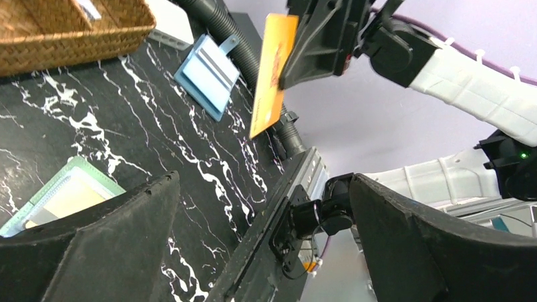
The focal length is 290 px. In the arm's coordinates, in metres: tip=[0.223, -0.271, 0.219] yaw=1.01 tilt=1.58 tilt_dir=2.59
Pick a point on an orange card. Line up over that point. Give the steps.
Orange card: at (280, 34)
Where the gripper would land: (67, 258)
Error right in the image ~ -0.010 m (measured parallel to the ground, though from here the point appears right of the landing spot)
Error up in the image ~ 0.107 m
Image right, in the arm's axes = (cos(yaw), sin(yaw)) = (cos(1.01), sin(1.01)) = (0.532, 0.847)
Image up, in the arm's axes = (-sin(yaw), cos(yaw)) = (-0.847, 0.532)
Move = error right * image right + error up * image up = -0.010 * (0.532, 0.847) + 0.107 * (-0.847, 0.532) = (-0.096, 0.048) m
Goal = tip + move = (0.223, -0.271) + (-0.096, 0.048) = (0.127, -0.223) m
Distance to move = sqrt((-0.096)**2 + 0.048**2) = 0.107 m
Lined up already (within 0.02 m)? 0.107 >= 0.02, so no
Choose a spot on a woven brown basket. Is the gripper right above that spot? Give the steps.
Woven brown basket: at (36, 38)
Where the gripper would land: (67, 258)
Error right in the image ~ -0.114 m
Error up in the image ~ 0.128 m
Image right, in the arm's axes = (cos(yaw), sin(yaw)) = (cos(1.01), sin(1.01)) = (0.532, 0.847)
Image up, in the arm's axes = (-sin(yaw), cos(yaw)) = (-0.847, 0.532)
Move = error right * image right + error up * image up = -0.114 * (0.532, 0.847) + 0.128 * (-0.847, 0.532) = (-0.169, -0.028) m
Goal = tip + move = (0.223, -0.271) + (-0.169, -0.028) = (0.054, -0.299) m
Distance to move = sqrt((-0.169)**2 + (-0.028)**2) = 0.171 m
Lined up (within 0.02 m)? 0.171 >= 0.02, so no
